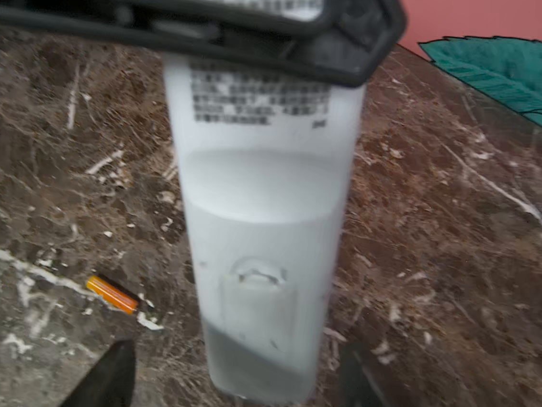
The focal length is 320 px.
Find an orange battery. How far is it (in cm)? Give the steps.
Pixel: (112, 295)
Opposite edges: (87, 279), (135, 310)
Size in pixels = sqrt((135 - 87)^2 + (310 - 279)^2) = 57 px
Actual size ≈ 4.5 cm
Depth = focal length * actual size / size in pixels = 320 * 4.5 / 57 = 25.3 cm
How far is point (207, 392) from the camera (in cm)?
23.7
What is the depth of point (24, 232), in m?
0.276
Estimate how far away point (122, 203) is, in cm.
29.8
